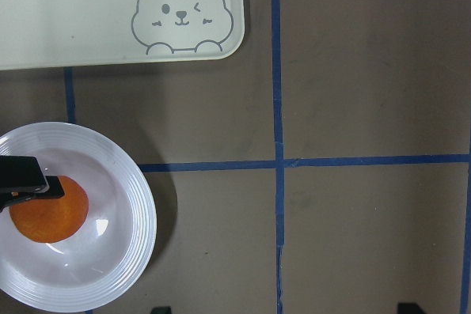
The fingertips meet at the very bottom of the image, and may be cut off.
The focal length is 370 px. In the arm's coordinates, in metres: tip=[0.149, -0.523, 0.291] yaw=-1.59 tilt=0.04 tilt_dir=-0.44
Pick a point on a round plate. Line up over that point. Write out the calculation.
Round plate: pixel (74, 274)
Going straight down, the gripper lands at: (261, 209)
Offset right in the image ≈ -0.229 m
Offset up in the image ≈ -0.071 m
Image right, in the arm's axes = (cos(yaw), sin(yaw)) = (cos(-1.59), sin(-1.59)) = (-0.019, -1.000)
Image up, in the arm's axes = (-sin(yaw), cos(yaw)) = (1.000, -0.019)
Move = offset right × image right + offset up × image up = -0.229 × (-0.019, -1.000) + (-0.071) × (1.000, -0.019) = (-0.067, 0.230) m
Target = tip + move = (0.149, -0.523) + (-0.067, 0.230) = (0.082, -0.293) m
Distance to move = √((-0.067)² + 0.230²) = 0.240 m
Lined up before moving (within 0.02 m)? 0.240 ≥ 0.02, so no
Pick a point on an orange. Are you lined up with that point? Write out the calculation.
Orange: pixel (48, 221)
Going straight down, the gripper lands at: (261, 209)
Offset right in the image ≈ -0.221 m
Offset up in the image ≈ 0.006 m, after correcting for the viewing angle (in raw pixels, the point is below the landing spot)
Image right, in the arm's axes = (cos(yaw), sin(yaw)) = (cos(-1.59), sin(-1.59)) = (-0.019, -1.000)
Image up, in the arm's axes = (-sin(yaw), cos(yaw)) = (1.000, -0.019)
Move = offset right × image right + offset up × image up = -0.221 × (-0.019, -1.000) + 0.006 × (1.000, -0.019) = (0.010, 0.221) m
Target = tip + move = (0.149, -0.523) + (0.010, 0.221) = (0.159, -0.302) m
Distance to move = √(0.010² + 0.221²) = 0.221 m
Lined up (within 0.02 m)? 0.221 ≥ 0.02, so no
